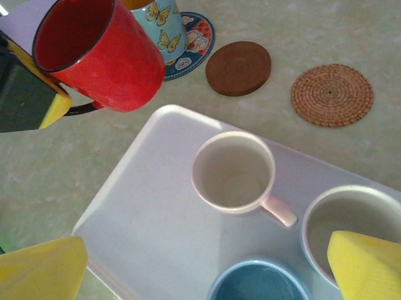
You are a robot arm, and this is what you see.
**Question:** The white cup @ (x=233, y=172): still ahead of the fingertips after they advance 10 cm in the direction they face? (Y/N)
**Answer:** Y

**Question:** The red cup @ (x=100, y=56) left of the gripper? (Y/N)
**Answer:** Y

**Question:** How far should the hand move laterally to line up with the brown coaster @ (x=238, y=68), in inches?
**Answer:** Approximately 2.3 in to the right.

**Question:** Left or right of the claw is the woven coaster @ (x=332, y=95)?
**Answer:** My answer: right.

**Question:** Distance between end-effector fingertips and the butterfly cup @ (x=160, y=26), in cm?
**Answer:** About 38.5 cm from the butterfly cup @ (x=160, y=26).

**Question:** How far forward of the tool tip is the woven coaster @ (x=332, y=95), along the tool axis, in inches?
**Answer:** The woven coaster @ (x=332, y=95) is 11.0 in ahead.

